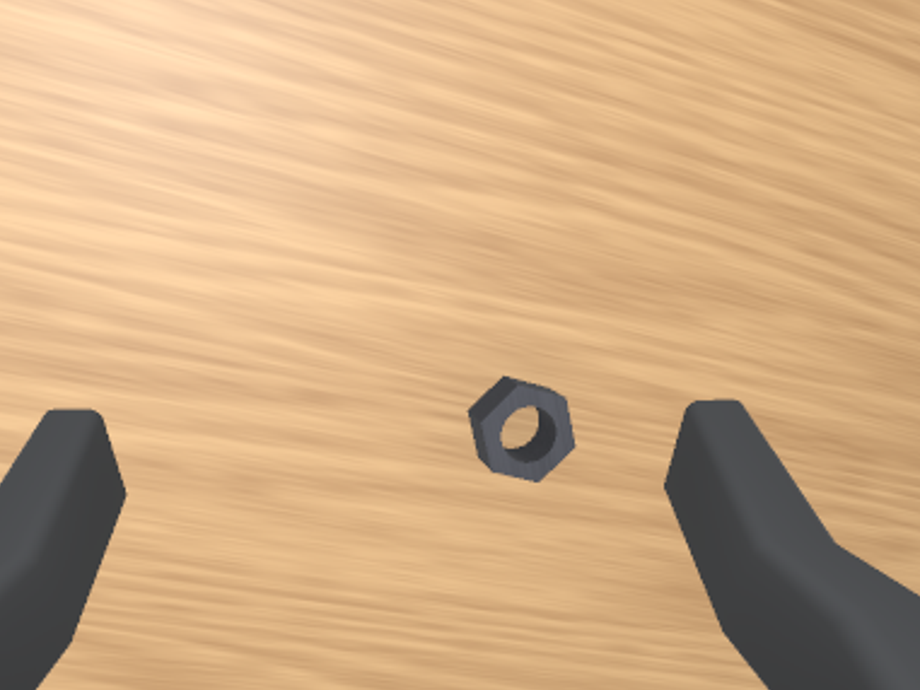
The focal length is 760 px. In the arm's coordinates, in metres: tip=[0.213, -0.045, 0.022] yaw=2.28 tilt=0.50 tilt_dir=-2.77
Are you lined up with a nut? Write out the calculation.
Nut: pixel (542, 442)
Spot straight below the gripper: (341, 363)
Gap right in the picture ~ 0.058 m
Gap up in the picture ~ -0.025 m
Picture right, in the arm's axes = (cos(yaw), sin(yaw)) = (cos(2.28), sin(2.28)) = (-0.651, 0.759)
Picture up, in the arm's axes = (-sin(yaw), cos(yaw)) = (-0.759, -0.651)
Move = gap right * picture right + gap up * picture up = 0.058 * (-0.651, 0.759) + (-0.025) * (-0.759, -0.651) = (-0.019, 0.060) m
Goal = tip + move = (0.213, -0.045) + (-0.019, 0.060) = (0.194, 0.015) m
Length of the move = sqrt((-0.019)**2 + 0.060**2) = 0.063 m
Lined up (within 0.02 m)? 0.063 >= 0.02, so no
